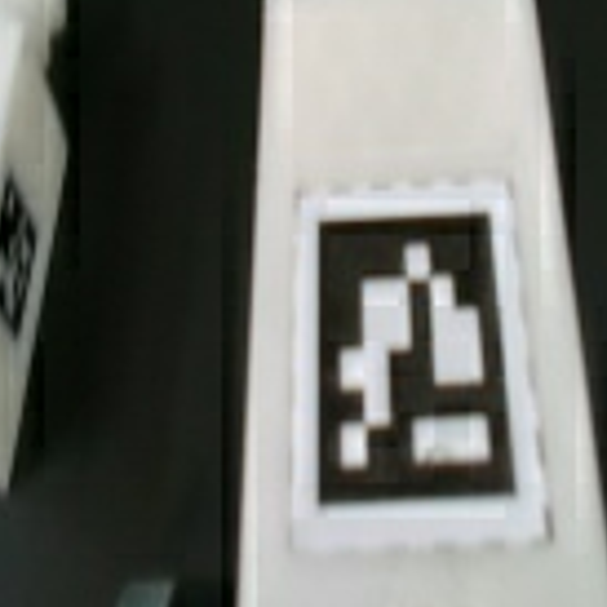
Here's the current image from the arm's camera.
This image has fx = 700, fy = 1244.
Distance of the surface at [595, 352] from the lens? The surface at [595, 352] sits about 19.8 centimeters away.
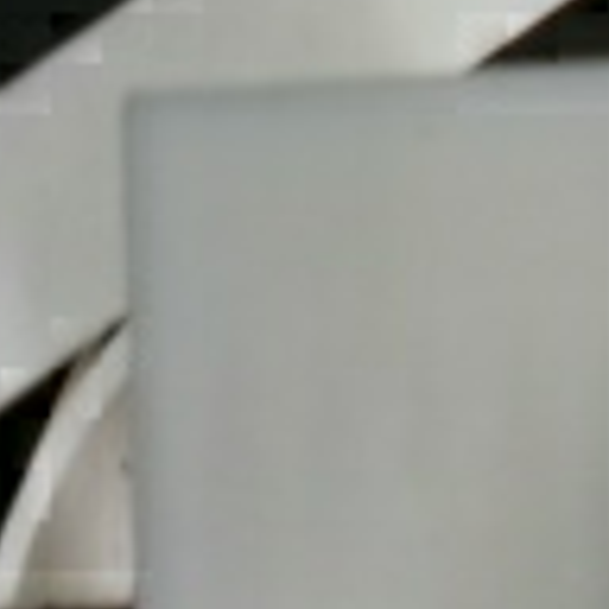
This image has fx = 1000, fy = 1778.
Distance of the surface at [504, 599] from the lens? The surface at [504, 599] sits about 7.5 centimeters away.
